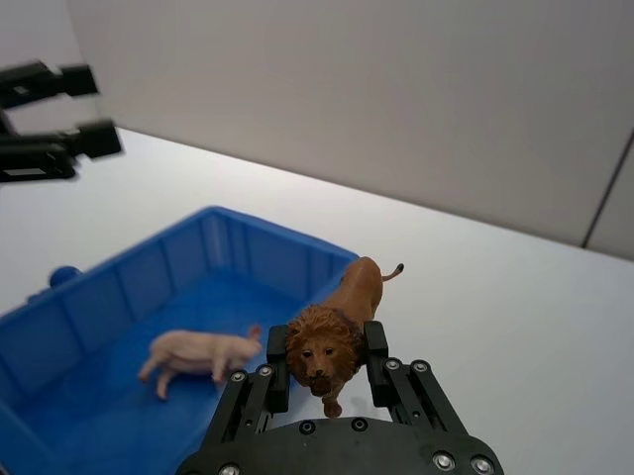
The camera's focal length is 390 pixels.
Operator: If you measured from the camera, would the spot at pixel [227, 136] or the spot at pixel [577, 286] be closer?
Robot: the spot at pixel [577, 286]
Operator: How far back is the spot at pixel [325, 102] relative to the spot at pixel [455, 447], as seen by the camera?
Robot: around 47.2 cm
Operator: Relative to the camera, is the spot at pixel [608, 26] nearer than the spot at pixel [627, 262]? True or false?
Robot: true
